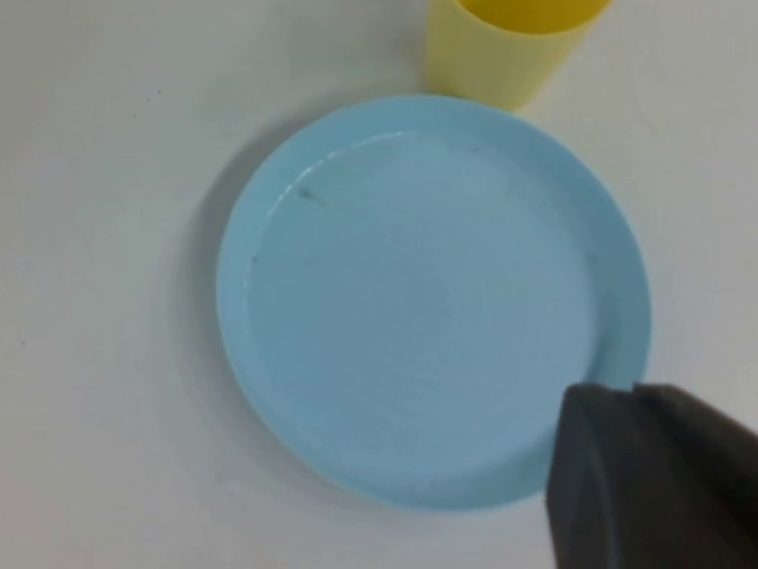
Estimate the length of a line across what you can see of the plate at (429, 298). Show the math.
True size ≈ 19.4 cm
Edges: (294, 453), (559, 144)
Size in pixels = √((559 - 294)² + (453 - 144)²) = 407 px
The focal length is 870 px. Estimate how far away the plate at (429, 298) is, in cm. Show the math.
Depth = focal length · true size / size in pixels = 870 · 19.4 / 407 = 41.5 cm
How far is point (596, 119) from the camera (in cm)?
45.1
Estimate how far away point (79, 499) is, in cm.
37.0
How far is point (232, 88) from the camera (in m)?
0.455
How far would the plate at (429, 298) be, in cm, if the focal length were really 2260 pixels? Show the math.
Depth = focal length · true size / size in pixels = 2260 · 19.4 / 407 = 107.7 cm
